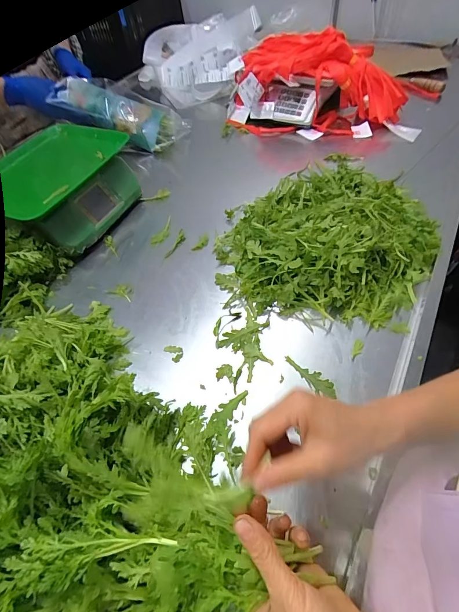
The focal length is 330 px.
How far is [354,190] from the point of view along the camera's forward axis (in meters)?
0.630

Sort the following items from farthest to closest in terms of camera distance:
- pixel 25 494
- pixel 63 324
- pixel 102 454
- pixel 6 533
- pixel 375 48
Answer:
pixel 375 48 → pixel 63 324 → pixel 102 454 → pixel 25 494 → pixel 6 533

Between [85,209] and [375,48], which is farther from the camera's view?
[375,48]

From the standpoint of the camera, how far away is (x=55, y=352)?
44.6 cm

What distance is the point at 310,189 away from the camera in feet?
2.110

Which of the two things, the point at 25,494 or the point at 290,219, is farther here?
the point at 290,219

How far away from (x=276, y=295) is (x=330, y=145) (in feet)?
1.722

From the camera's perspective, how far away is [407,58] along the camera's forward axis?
901 millimetres

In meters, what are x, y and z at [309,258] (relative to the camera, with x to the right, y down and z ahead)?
(0.124, -0.074, 0.519)

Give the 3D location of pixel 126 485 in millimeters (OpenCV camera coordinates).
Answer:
(-105, 181, 337)

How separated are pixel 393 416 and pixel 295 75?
30.85 inches

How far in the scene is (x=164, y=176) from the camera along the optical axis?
857mm

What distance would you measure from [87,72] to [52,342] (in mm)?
727

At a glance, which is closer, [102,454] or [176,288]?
[102,454]

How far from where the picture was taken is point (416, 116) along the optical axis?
0.827 metres

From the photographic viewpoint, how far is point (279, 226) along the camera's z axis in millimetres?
551

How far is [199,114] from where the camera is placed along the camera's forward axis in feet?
3.295

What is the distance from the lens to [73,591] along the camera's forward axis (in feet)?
0.887

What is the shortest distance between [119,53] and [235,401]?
1.300 meters

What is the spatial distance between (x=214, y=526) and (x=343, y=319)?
1.105ft

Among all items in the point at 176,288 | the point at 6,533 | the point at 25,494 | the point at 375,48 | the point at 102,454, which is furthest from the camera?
the point at 375,48

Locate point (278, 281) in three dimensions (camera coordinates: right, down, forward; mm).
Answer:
(78, -38, 531)

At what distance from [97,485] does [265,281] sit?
35.5 centimetres
